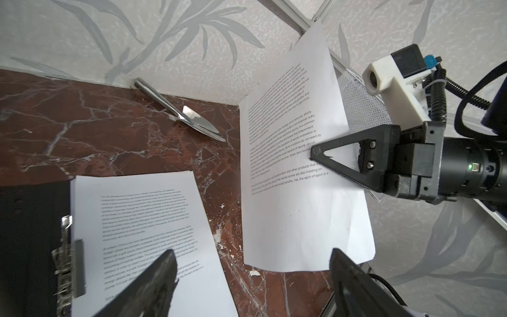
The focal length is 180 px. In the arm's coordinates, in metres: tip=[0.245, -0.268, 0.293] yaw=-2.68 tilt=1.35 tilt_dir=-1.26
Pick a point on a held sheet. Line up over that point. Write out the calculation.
Held sheet: at (296, 192)
Going straight down, the gripper lands: below the image
Gap right in the image ≈ 0.094 m
Gap up in the image ≈ 0.106 m
Image right, in the arm's axes = (cos(yaw), sin(yaw)) = (cos(-2.68), sin(-2.68)) = (-0.895, -0.445)
Image up, in the arm's axes = (-sin(yaw), cos(yaw)) = (0.445, -0.895)
Move = gap right · image right + gap up · image up = 0.094 · (-0.895, -0.445) + 0.106 · (0.445, -0.895) = (-0.037, -0.137) m
Goal = tip + move = (0.245, -0.268) + (-0.037, -0.137) = (0.208, -0.405) m
Distance to move = √((-0.037)² + (-0.137)²) = 0.142 m
Lined up before moving (within 0.02 m)? 0.142 ≥ 0.02, so no
